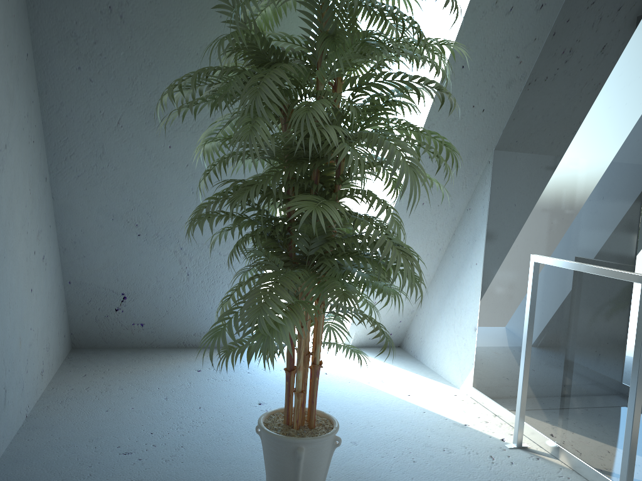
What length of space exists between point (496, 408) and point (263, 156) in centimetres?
188

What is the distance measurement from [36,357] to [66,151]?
963 mm

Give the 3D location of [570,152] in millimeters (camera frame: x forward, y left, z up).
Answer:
(2392, -1075, 379)

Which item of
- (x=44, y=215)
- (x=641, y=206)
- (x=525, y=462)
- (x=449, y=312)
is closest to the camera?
(x=641, y=206)

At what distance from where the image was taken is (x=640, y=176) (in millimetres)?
2027

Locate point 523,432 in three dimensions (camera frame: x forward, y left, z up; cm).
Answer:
(246, -89, -85)

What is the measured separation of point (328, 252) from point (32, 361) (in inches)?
63.7

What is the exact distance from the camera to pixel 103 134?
101 inches

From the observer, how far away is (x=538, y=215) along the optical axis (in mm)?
2588

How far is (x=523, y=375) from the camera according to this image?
7.99ft

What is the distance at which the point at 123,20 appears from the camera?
2236 millimetres

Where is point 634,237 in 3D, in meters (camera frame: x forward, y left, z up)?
(2.04, -1.15, 0.01)

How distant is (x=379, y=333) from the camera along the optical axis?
6.65ft

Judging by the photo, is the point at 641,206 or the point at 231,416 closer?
the point at 641,206

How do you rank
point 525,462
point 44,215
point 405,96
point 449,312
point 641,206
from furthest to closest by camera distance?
1. point 449,312
2. point 44,215
3. point 525,462
4. point 641,206
5. point 405,96

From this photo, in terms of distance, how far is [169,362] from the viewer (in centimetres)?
333

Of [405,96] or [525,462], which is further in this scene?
[525,462]

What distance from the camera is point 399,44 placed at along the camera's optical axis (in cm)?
187

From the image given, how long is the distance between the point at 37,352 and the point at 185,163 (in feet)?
3.67

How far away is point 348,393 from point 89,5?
2211 mm

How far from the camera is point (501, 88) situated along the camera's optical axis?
108 inches

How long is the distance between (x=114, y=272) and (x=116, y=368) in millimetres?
554

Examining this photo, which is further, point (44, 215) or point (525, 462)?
point (44, 215)
